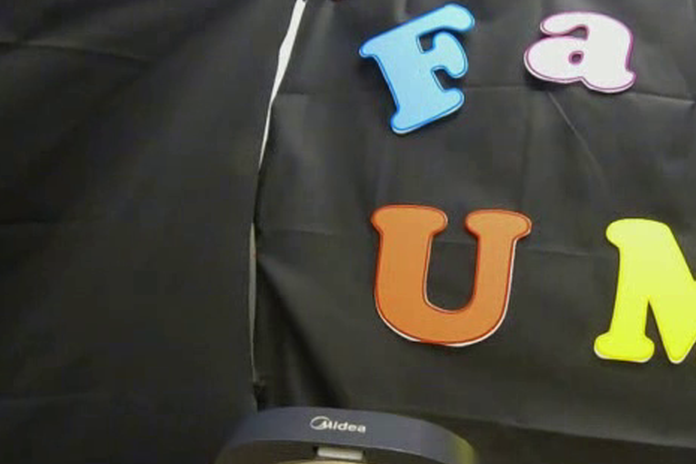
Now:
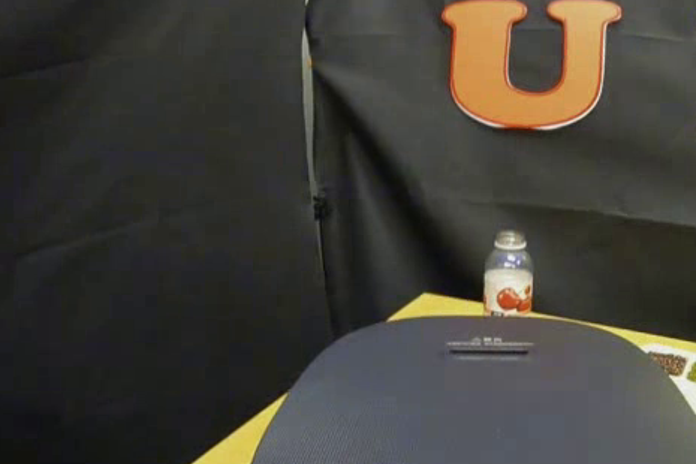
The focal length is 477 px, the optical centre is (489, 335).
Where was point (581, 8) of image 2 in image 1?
[495, 221]
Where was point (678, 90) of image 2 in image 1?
[577, 306]
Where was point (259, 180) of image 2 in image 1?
[205, 364]
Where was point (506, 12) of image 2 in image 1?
[429, 222]
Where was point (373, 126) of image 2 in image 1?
[306, 325]
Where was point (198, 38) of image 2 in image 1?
[155, 222]
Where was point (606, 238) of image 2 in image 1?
[503, 445]
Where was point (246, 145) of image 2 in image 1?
[194, 332]
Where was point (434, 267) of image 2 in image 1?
hidden
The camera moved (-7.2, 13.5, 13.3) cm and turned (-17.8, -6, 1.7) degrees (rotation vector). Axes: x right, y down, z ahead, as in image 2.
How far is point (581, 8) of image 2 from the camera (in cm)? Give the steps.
Same point in image 1: (495, 221)
Lens distortion: too large to triangulate
Depth ≈ 62.1 cm
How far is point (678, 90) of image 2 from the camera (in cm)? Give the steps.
Same point in image 1: (577, 306)
Lens distortion: too large to triangulate
Depth ≈ 63.2 cm
